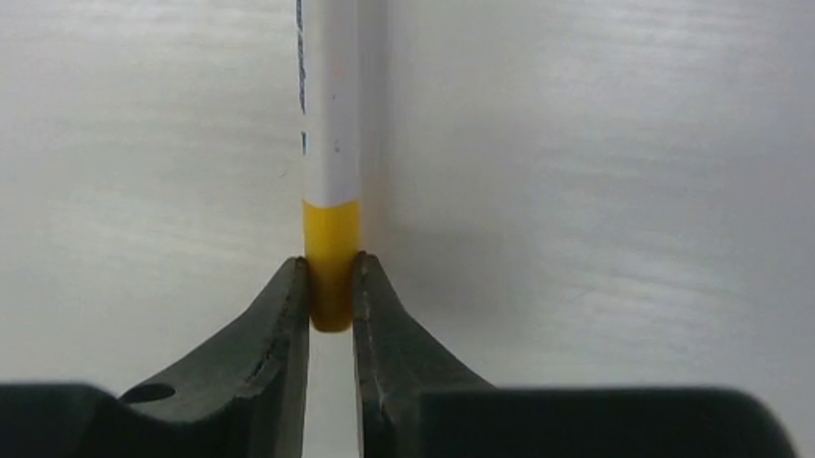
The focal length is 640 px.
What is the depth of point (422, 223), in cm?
15.7
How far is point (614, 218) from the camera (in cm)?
14.7
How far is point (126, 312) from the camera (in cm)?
18.3
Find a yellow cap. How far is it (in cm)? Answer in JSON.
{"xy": [329, 229], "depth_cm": 15.0}
